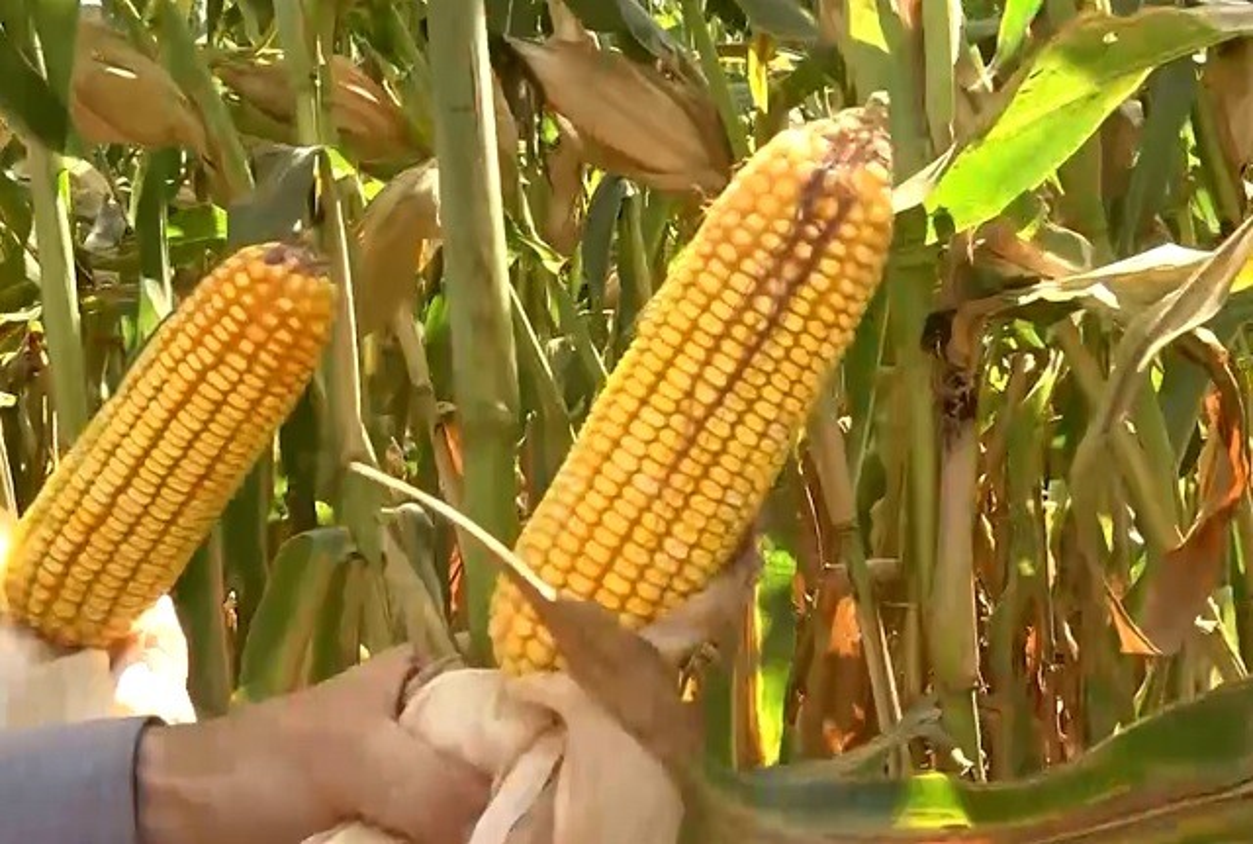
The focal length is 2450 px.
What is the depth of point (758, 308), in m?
1.094
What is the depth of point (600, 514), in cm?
109.7
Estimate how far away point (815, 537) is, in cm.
166.7
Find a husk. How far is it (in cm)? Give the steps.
Pixel: (633, 116)
Edge pixels: (510, 40), (729, 177)
Apparent size = √((729 − 510)² + (177 − 40)²) = 258 px
Real size ≈ 16.0 cm
Depth = focal length × real size ÷ apparent size = 2450 × 16.0 ÷ 258 = 151.9 cm
